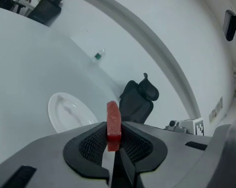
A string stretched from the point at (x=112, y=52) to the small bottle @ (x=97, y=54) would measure 6.9 inches.
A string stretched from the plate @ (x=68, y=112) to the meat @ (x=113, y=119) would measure 5.2 inches.
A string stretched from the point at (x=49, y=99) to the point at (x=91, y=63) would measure 24.8 inches.
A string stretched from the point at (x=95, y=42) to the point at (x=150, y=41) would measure 26.5 inches.
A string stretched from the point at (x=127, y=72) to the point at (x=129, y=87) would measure 14.8 inches.
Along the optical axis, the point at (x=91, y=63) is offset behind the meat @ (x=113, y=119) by 22.6 inches.
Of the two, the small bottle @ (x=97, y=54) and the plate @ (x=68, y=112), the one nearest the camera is the plate.
